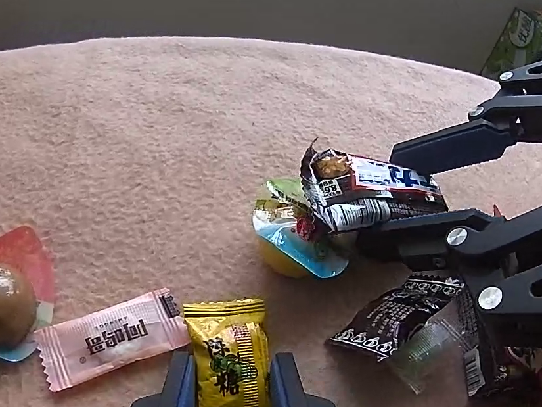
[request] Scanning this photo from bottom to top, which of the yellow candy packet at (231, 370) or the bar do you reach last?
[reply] The bar
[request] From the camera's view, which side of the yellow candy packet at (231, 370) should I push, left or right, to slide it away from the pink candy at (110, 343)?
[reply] Left
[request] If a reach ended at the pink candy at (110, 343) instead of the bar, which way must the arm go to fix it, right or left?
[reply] Right
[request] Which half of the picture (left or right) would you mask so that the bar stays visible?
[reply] Left
